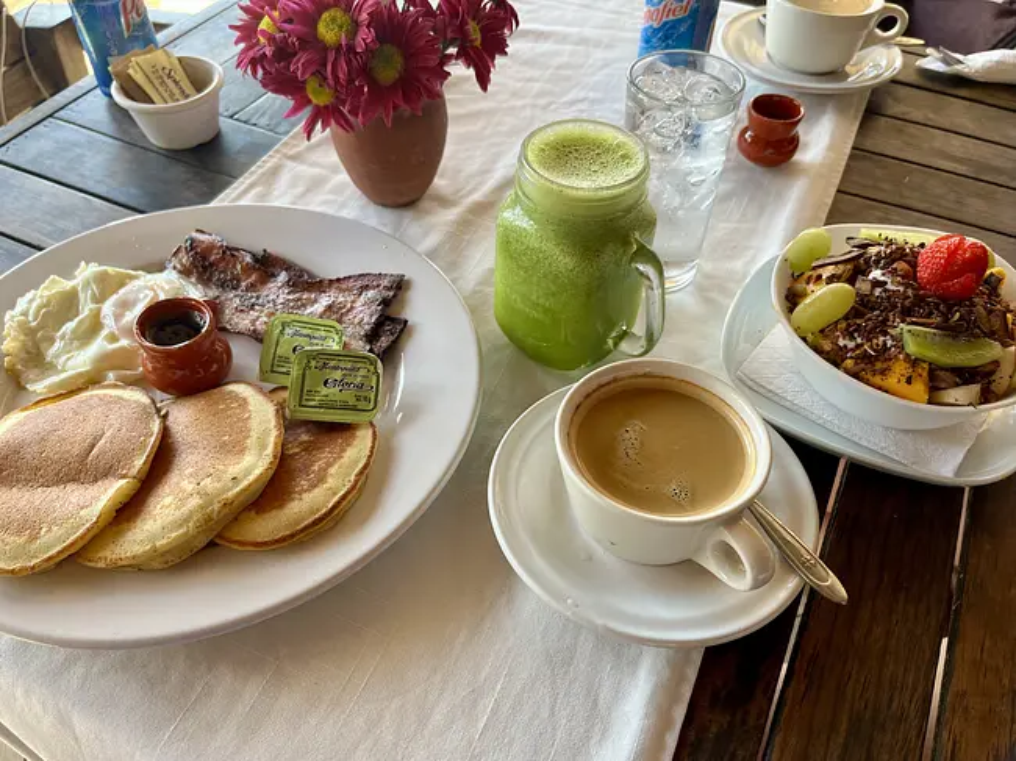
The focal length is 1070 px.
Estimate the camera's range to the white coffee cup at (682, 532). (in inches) 17.4 in
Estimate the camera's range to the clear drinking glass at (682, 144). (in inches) 24.5 in
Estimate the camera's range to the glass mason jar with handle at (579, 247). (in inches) 20.9 in
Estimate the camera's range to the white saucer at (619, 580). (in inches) 18.5 in
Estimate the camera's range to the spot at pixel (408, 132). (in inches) 25.5 in
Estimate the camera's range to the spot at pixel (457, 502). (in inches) 20.6 in
